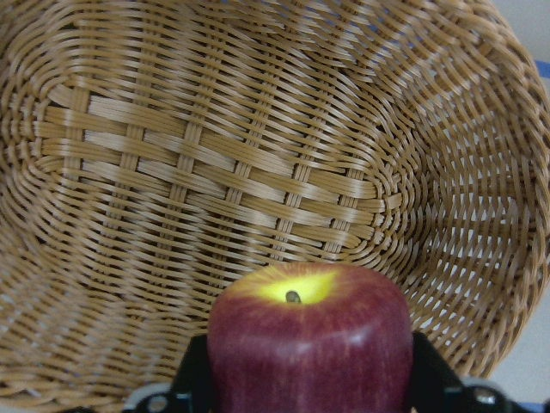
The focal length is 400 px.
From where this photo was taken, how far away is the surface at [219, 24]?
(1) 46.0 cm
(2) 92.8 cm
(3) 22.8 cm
(3) 22.8 cm
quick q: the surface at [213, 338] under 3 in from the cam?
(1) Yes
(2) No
(2) No
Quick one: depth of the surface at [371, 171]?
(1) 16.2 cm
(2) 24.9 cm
(2) 24.9 cm
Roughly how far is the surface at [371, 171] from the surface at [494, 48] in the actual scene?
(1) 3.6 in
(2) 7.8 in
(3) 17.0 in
(1) 3.6 in
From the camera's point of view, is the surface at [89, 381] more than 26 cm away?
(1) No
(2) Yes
(1) No
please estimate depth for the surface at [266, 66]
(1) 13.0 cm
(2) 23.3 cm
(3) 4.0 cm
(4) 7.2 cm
(2) 23.3 cm
